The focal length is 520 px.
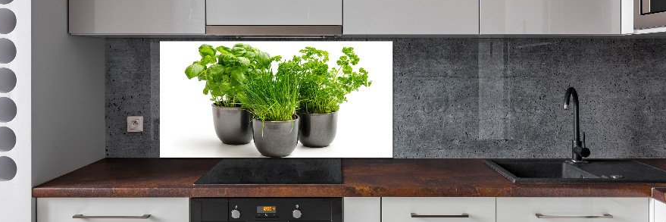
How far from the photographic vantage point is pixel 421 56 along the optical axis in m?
2.32

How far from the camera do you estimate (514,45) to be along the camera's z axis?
7.56 feet

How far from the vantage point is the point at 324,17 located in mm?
1975

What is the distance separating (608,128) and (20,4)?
94.0 inches

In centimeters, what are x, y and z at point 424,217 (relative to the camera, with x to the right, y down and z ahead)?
(30, 35, 171)

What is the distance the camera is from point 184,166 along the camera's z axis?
2145 mm

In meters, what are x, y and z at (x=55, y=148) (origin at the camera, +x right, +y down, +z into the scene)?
(-1.01, 0.14, 1.90)

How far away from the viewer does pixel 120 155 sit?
238 cm

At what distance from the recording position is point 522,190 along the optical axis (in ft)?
5.49

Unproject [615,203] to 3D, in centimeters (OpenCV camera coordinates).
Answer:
(93, 30, 168)

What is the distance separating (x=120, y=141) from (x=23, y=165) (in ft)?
2.12

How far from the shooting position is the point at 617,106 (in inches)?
90.5

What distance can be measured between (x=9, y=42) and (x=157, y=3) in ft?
1.66

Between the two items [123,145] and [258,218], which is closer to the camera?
[258,218]

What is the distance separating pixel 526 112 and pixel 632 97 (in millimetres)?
475

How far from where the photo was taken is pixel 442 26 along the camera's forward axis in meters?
1.96

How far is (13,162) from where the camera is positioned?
1.79m

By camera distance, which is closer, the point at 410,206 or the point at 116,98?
the point at 410,206

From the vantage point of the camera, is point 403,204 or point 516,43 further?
point 516,43

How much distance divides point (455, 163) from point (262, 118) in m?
0.85

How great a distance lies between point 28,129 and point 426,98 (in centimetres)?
156
